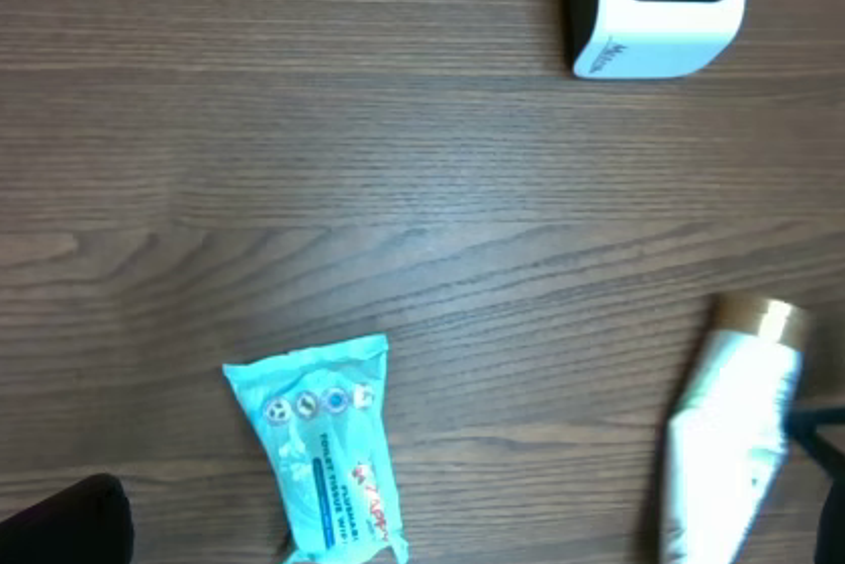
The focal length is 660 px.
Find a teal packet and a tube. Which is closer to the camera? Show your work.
Teal packet: at (310, 391), depth ≈ 35.0 cm
Tube: at (728, 443), depth ≈ 39.3 cm
Compare the depths: 35.0 < 39.3
Closer to the camera: teal packet
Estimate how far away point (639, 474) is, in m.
0.410
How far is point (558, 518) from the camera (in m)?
0.398
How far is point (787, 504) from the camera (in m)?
0.431
